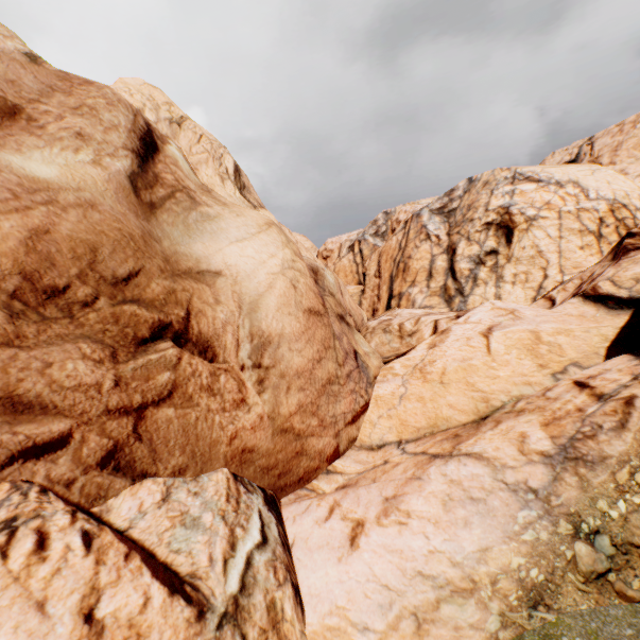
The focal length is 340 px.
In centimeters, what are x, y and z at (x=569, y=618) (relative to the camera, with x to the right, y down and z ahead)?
(429, 512, 569)

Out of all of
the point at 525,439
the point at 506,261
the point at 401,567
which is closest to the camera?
the point at 401,567

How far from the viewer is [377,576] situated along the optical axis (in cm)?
593

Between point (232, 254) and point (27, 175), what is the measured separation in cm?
383

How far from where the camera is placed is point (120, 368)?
5.76 metres

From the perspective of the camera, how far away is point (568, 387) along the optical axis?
8.07m

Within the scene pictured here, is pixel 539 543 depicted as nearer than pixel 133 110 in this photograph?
Yes

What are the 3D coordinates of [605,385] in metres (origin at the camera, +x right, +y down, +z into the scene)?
(6.25, 1.44, 7.29)

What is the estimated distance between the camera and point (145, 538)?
17.5 ft

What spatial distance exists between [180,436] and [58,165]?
5440mm

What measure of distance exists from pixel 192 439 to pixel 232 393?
113cm

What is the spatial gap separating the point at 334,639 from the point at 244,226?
8604 mm

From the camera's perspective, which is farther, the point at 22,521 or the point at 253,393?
the point at 253,393

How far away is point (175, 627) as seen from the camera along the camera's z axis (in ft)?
13.8

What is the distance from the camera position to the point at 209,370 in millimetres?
6798

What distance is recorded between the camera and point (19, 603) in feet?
12.0

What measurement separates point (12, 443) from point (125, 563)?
2.36m

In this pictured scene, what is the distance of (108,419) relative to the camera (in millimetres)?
5618

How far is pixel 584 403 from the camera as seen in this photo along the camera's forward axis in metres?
7.08

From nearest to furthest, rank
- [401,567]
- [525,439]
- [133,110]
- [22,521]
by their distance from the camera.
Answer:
1. [22,521]
2. [401,567]
3. [525,439]
4. [133,110]

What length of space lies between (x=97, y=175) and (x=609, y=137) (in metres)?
90.6

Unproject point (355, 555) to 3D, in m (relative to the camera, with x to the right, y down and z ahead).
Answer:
(0.67, 4.46, 6.37)

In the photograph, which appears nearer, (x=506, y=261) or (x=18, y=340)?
(x=18, y=340)
